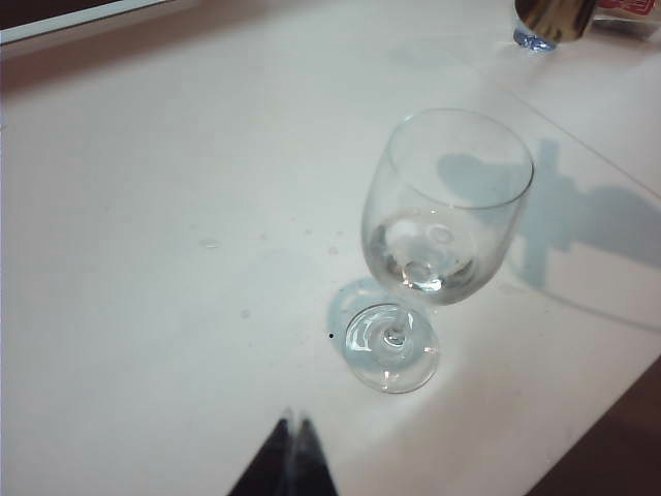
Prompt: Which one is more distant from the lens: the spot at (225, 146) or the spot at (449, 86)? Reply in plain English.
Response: The spot at (449, 86) sits farther back.

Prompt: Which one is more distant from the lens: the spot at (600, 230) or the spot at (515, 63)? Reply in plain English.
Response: The spot at (515, 63) sits farther back.

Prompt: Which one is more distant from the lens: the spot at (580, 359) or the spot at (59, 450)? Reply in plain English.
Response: The spot at (580, 359) sits farther back.

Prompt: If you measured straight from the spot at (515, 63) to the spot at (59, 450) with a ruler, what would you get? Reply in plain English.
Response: Approximately 639 mm.

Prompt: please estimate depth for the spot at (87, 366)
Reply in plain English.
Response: The depth is 342 mm.

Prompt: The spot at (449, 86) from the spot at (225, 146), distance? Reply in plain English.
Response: My estimate is 284 mm.

